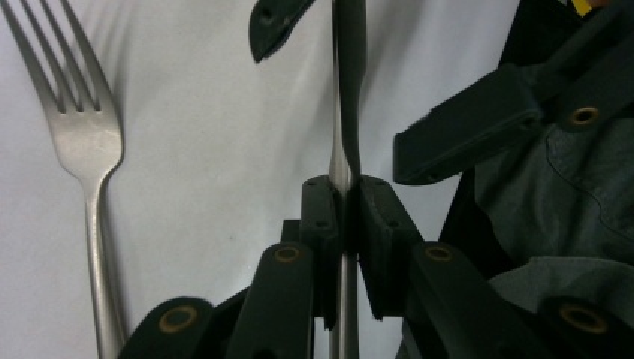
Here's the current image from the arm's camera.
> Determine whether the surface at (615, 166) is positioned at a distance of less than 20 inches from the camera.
Yes.
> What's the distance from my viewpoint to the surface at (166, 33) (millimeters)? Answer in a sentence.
From where the picture was taken, the surface at (166, 33) is about 128 millimeters away.
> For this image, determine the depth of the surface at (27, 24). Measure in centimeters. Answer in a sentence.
Seen from the camera, the surface at (27, 24) lies at a depth of 11.9 centimeters.
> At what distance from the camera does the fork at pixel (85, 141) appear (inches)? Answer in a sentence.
Seen from the camera, the fork at pixel (85, 141) lies at a depth of 4.8 inches.
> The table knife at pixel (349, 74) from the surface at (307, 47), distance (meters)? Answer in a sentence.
The direct distance between the table knife at pixel (349, 74) and the surface at (307, 47) works out to 0.060 meters.
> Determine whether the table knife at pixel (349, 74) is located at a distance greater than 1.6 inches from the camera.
Yes.
